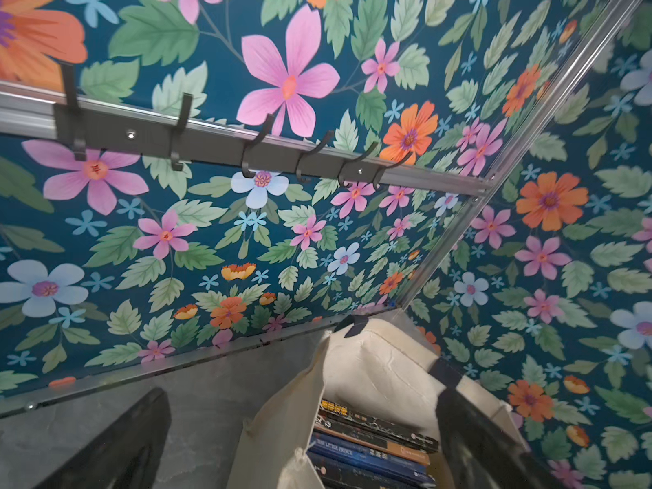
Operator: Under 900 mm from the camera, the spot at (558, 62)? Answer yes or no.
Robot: yes
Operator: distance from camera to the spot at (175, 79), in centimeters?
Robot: 25.3 cm
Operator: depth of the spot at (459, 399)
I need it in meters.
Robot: 0.084 m
